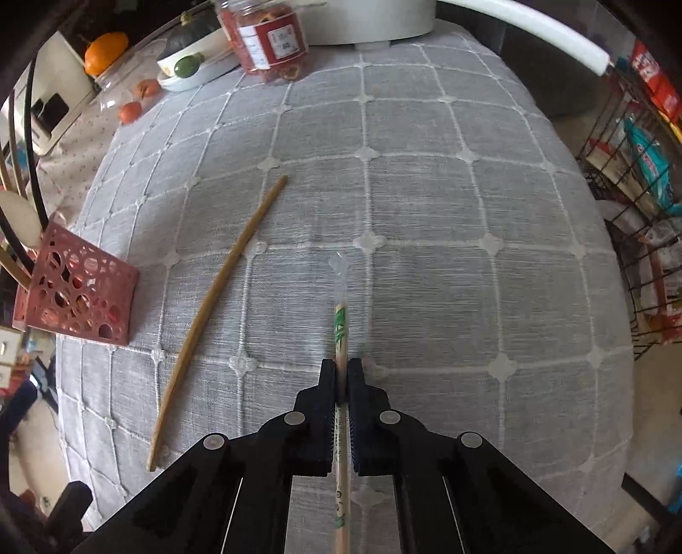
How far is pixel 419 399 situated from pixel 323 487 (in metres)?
0.071

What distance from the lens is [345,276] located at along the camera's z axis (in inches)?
5.60

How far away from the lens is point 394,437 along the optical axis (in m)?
0.069

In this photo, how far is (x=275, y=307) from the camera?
14.4 cm

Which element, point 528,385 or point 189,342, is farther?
point 189,342

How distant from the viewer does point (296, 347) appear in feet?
0.449

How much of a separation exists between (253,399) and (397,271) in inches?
4.15

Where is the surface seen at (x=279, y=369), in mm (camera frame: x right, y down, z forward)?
(-34, 37, 135)

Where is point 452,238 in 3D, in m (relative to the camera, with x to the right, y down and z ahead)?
(0.062, -0.035, 0.138)

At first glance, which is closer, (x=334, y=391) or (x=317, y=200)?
(x=334, y=391)

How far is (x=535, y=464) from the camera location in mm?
96

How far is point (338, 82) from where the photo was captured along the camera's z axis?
0.184 meters

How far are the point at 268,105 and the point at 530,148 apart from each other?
0.231 m

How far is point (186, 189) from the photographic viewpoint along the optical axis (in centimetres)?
17.9

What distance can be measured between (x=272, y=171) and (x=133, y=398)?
20.4cm

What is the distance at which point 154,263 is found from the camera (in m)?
0.167

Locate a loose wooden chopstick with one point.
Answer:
(213,298)

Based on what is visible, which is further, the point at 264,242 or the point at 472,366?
the point at 264,242
